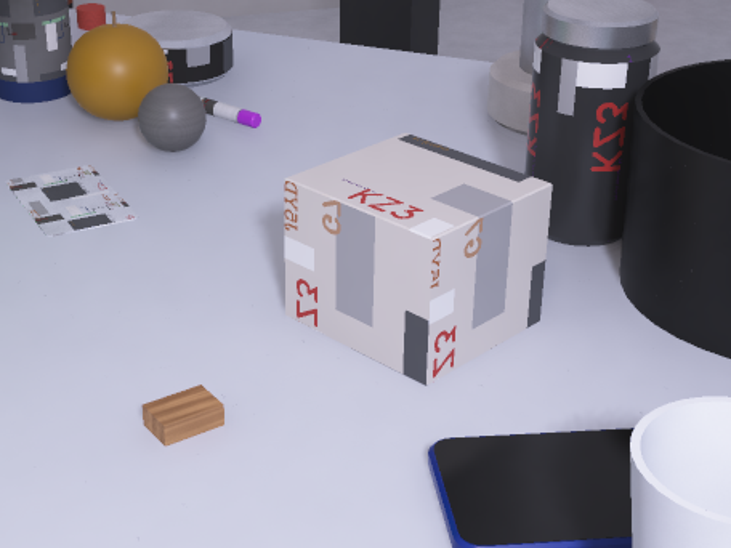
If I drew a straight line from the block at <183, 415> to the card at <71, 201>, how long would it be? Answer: 25.3 cm
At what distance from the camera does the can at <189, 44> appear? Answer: 92.3 cm
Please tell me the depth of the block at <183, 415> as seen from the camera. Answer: 54.8 cm
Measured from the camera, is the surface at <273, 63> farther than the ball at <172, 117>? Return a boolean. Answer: true
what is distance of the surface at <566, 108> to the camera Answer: 68.4 cm
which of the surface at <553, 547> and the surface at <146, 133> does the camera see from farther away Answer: the surface at <146, 133>
